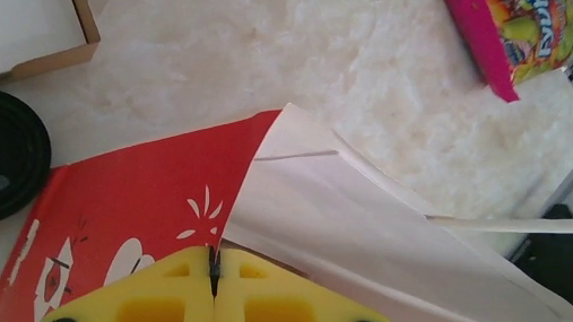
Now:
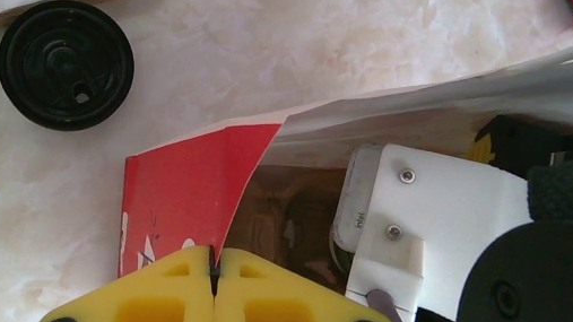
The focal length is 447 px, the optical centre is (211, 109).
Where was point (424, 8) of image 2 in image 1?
[345, 73]
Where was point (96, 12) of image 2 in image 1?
[10, 100]
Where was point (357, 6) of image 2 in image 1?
[281, 74]
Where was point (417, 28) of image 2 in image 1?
[338, 93]
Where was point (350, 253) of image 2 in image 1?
moved
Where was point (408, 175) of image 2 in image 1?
out of view
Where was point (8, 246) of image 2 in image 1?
out of view
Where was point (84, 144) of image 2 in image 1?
[0, 230]
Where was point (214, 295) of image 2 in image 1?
on the gripper
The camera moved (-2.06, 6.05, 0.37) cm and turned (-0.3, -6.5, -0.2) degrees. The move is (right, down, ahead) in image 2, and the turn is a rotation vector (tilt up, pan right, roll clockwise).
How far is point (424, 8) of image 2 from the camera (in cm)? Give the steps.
Same point in image 1: (345, 73)
Lens distortion: small
Corrected for the turn = (345, 73) rotated by (0.3, 6.5, 0.2) degrees = (403, 70)
Disparity in y = 70 - 8 = 62 px
Pixels from centre = 70 - 109 = -39 px
Depth = (focal length × move down - pixels from centre × move ahead) / disparity = (447 × 6.05 - (-39) × 0.37) / 62 = (2704.35 - (-14.43)) / 62 = 2718.78 / 62 = 43.9 cm
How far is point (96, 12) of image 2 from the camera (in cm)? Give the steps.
Same point in image 1: (10, 100)
Lens distortion: small
Corrected for the turn = (10, 100) rotated by (0.3, 6.5, 0.2) degrees = (68, 98)
Disparity in y = 98 - 12 = 86 px
Pixels from centre = 98 - 109 = -11 px
Depth = (focal length × move down - pixels from centre × move ahead) / disparity = (447 × 6.05 - (-11) × 0.37) / 86 = (2704.35 - (-4.07)) / 86 = 2708.42 / 86 = 31.5 cm
